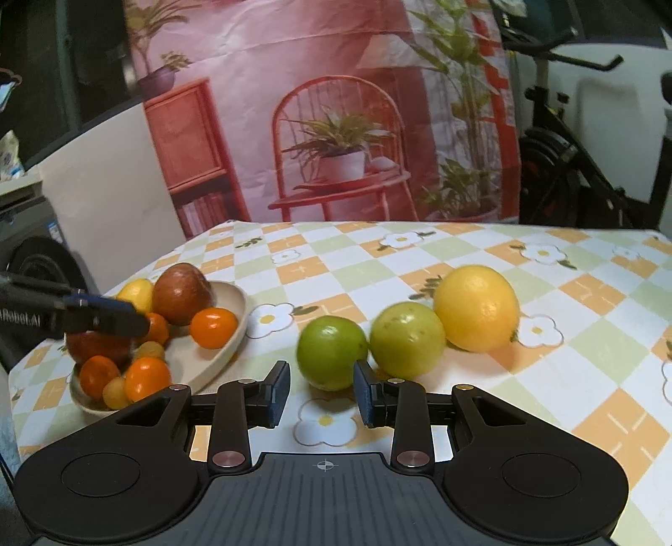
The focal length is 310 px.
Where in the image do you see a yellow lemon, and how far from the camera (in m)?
[477, 307], 0.169 m

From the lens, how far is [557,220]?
958 millimetres

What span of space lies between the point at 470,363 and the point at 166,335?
0.847 ft

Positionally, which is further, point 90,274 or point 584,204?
point 90,274

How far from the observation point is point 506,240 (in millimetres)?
324

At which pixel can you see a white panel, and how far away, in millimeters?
(109,189), 1020 millimeters

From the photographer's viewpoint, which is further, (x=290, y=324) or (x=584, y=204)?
(x=584, y=204)

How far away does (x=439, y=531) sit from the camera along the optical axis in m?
0.035

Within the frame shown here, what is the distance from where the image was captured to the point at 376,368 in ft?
0.665

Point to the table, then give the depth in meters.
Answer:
(587, 348), 0.157 meters

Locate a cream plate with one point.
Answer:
(232, 308)

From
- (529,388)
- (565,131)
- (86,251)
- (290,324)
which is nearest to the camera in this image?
(529,388)

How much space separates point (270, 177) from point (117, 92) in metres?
0.926

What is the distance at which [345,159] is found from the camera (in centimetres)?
88.0

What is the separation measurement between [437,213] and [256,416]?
1065 millimetres

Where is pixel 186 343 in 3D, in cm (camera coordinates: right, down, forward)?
(-12.7, 4.7, 27.2)

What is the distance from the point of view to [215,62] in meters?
0.665

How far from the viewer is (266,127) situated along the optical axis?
0.790 m

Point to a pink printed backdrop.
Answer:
[336,104]

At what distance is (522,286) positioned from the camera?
0.789 feet

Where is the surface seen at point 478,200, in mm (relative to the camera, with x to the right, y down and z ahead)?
(579, -346, 1019)

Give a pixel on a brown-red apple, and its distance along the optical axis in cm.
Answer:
[181, 293], 27.5 cm

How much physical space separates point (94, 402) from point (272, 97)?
850 millimetres
